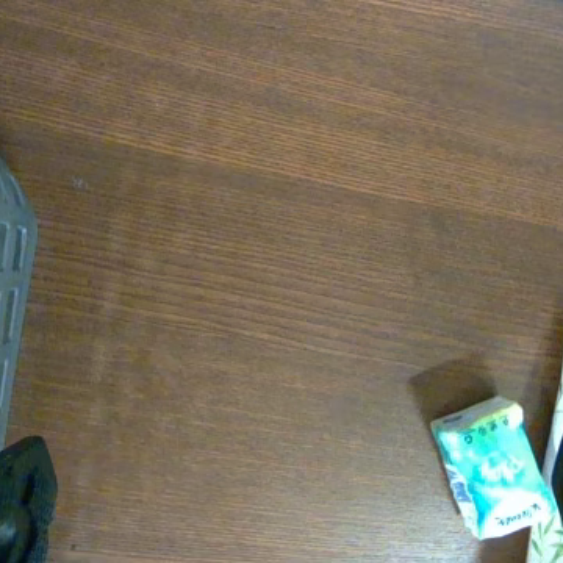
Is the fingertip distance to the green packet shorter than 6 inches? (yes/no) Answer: No
